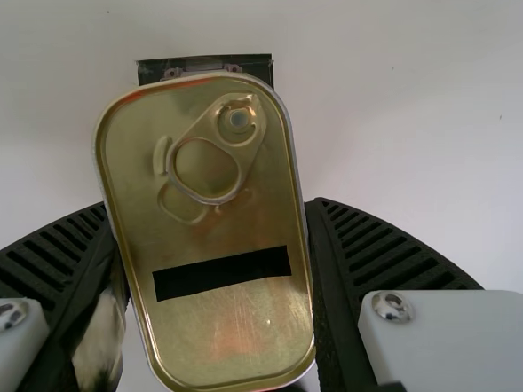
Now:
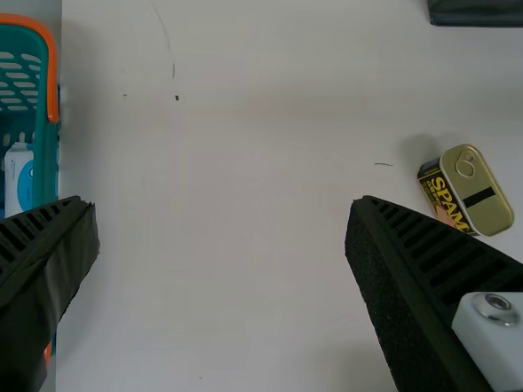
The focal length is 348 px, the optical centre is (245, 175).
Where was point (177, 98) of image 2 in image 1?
out of view
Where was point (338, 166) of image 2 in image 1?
out of view
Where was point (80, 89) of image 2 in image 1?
out of view
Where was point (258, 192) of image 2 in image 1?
out of view
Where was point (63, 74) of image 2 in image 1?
out of view
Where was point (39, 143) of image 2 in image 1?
out of view
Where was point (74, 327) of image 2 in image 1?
out of view
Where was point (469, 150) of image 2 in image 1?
out of view
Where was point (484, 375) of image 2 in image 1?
on the gripper
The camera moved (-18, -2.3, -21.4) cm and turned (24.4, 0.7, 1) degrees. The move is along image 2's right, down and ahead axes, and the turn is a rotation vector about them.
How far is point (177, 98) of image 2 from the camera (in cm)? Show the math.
In image 1: out of view, so can't triangulate
Estimated depth ≈ 40.5 cm
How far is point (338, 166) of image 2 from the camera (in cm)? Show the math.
In image 1: out of view, so can't triangulate
Estimated depth ≈ 41.0 cm
